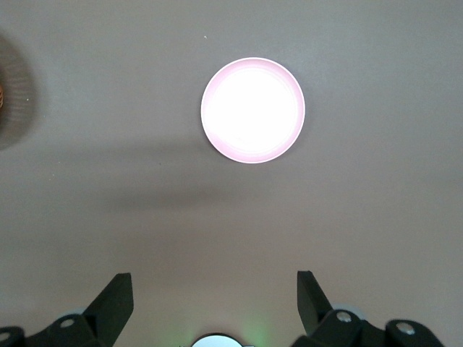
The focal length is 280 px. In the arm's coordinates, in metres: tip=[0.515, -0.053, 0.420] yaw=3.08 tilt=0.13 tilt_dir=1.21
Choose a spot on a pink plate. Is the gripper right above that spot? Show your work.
Pink plate: pixel (253, 110)
Going straight down, the gripper lands at: (233, 156)
Error right in the image ≈ 0.040 m
Error up in the image ≈ 0.088 m
Image right, in the arm's axes = (cos(yaw), sin(yaw)) = (cos(3.08), sin(3.08)) = (-0.998, 0.062)
Image up, in the arm's axes = (-sin(yaw), cos(yaw)) = (-0.062, -0.998)
Move = error right × image right + error up × image up = 0.040 × (-0.998, 0.062) + 0.088 × (-0.062, -0.998) = (-0.045, -0.085) m
Goal = tip + move = (0.515, -0.053) + (-0.045, -0.085) = (0.470, -0.138) m
Length of the move = √((-0.045)² + (-0.085)²) = 0.096 m
Lined up (within 0.02 m)? 0.096 ≥ 0.02, so no
